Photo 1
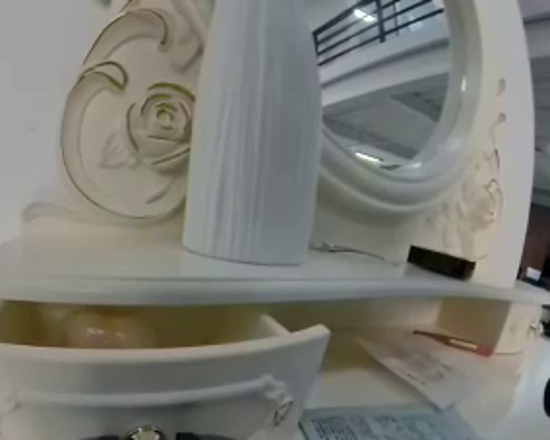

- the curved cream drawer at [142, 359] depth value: 8 cm.
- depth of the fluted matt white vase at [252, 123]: 18 cm.
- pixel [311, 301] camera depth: 16 cm.
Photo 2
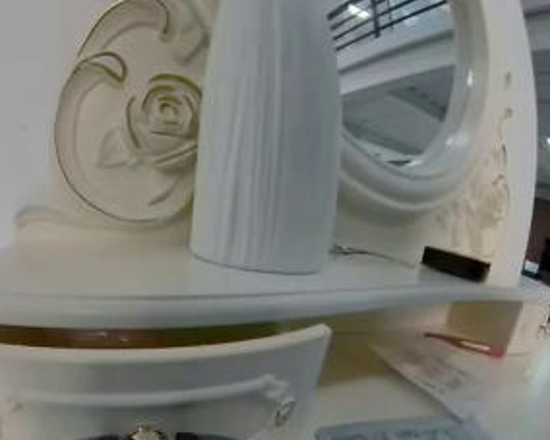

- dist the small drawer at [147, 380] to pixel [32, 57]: 24 cm.
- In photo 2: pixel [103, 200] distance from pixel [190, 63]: 13 cm.
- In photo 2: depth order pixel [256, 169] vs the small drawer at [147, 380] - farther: Pixel [256, 169].
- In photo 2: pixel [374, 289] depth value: 17 cm.
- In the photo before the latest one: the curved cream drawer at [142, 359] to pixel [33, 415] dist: 5 cm.
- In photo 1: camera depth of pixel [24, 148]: 18 cm.
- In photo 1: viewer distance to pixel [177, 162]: 23 cm.
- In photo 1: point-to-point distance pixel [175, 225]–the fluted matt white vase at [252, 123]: 12 cm.
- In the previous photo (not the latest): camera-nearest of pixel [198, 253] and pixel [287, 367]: Pixel [287, 367].
